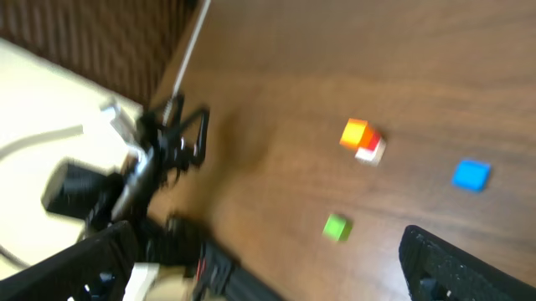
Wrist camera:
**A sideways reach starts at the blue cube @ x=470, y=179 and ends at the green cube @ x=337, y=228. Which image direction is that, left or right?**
Left.

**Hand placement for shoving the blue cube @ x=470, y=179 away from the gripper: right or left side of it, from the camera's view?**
Left.

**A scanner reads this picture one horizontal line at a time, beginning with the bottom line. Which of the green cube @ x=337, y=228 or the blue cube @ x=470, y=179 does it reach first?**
The green cube.

